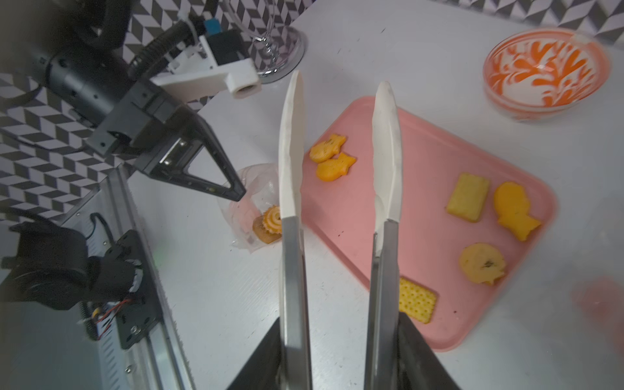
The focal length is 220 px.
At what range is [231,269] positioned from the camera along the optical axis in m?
0.332

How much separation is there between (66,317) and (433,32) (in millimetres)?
819

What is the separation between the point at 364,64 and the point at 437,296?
392 mm

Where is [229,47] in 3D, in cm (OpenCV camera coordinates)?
(-8.4, -12.8, 19.4)

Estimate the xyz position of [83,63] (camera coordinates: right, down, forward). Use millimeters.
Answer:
(-186, -100, 169)

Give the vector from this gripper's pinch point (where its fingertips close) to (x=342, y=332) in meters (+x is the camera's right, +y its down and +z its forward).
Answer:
(0.016, 0.092, 0.162)

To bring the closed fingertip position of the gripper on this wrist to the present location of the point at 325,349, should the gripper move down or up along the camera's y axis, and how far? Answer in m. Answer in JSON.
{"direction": "down", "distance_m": 0.110}

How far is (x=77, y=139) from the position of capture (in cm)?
45.6

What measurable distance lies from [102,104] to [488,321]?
39.0cm

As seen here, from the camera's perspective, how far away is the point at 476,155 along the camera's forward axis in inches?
11.39

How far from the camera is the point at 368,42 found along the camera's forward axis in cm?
44.5

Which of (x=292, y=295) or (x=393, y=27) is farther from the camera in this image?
(x=393, y=27)

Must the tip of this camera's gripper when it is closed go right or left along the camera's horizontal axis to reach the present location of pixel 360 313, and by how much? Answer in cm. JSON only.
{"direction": "right", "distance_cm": 3.9}

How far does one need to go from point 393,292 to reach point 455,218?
235 millimetres

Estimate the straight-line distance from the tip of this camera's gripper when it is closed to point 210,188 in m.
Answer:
0.185

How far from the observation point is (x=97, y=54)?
6.93 inches

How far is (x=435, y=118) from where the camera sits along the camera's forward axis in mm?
330

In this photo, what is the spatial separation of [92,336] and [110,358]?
62 mm

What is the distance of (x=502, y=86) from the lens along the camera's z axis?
11.64 inches

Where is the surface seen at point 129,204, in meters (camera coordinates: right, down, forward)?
(-0.407, 0.006, 0.456)

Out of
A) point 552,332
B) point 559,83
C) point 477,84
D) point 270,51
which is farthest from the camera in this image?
point 270,51

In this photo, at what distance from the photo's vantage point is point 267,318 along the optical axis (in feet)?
0.945

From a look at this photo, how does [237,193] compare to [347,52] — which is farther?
[347,52]

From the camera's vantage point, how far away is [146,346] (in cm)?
32.4

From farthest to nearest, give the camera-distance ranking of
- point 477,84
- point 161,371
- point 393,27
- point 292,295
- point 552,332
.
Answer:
1. point 393,27
2. point 477,84
3. point 161,371
4. point 552,332
5. point 292,295

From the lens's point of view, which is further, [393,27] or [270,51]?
[270,51]

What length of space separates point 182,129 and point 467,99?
0.377 metres
